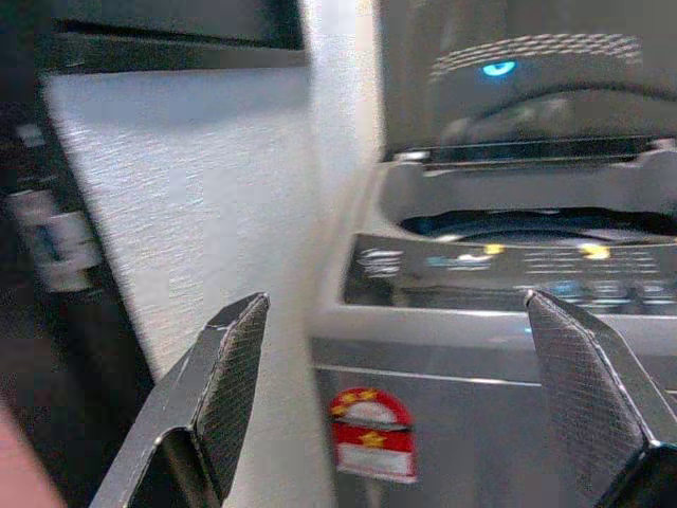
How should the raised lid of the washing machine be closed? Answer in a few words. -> Lower it gently, keeping fingers clear.
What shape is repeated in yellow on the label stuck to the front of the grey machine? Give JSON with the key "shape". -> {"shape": "star"}
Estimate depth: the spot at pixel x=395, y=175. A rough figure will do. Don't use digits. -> Sixty-four centimetres.
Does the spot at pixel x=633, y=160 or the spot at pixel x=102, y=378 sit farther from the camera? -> The spot at pixel x=633, y=160.
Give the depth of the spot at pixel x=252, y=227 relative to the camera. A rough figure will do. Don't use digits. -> Fifty-six centimetres.
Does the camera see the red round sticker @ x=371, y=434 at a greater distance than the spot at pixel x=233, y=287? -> No.
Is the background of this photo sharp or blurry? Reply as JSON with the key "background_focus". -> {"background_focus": "blurry"}
